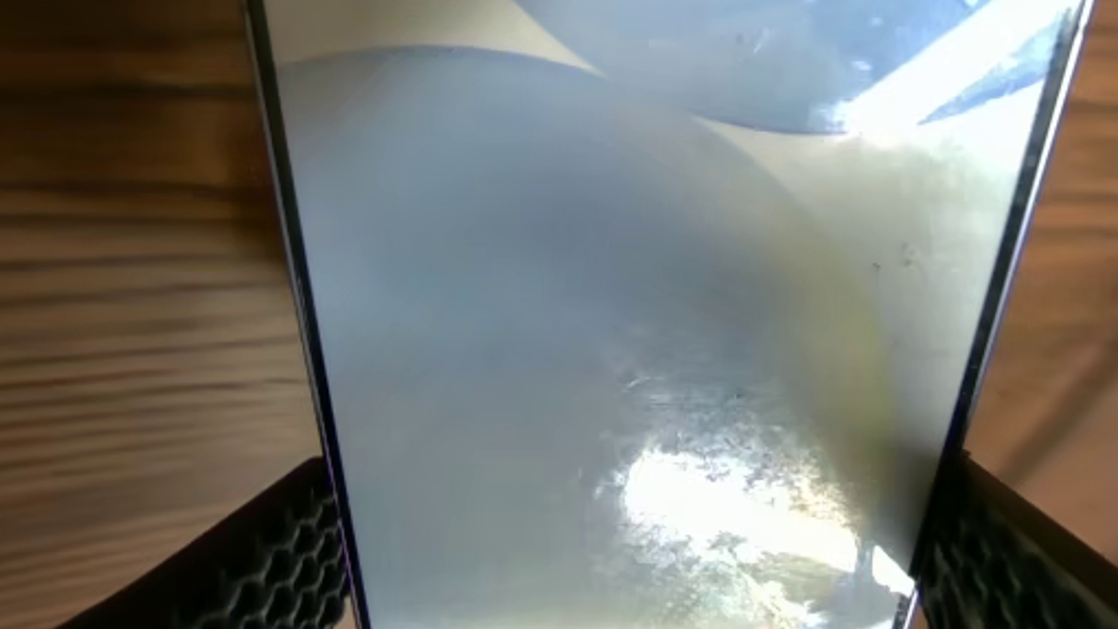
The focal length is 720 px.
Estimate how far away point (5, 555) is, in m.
0.12
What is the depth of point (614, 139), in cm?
6.6
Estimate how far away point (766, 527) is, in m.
0.09
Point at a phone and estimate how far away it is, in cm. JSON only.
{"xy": [665, 88], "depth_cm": 6.4}
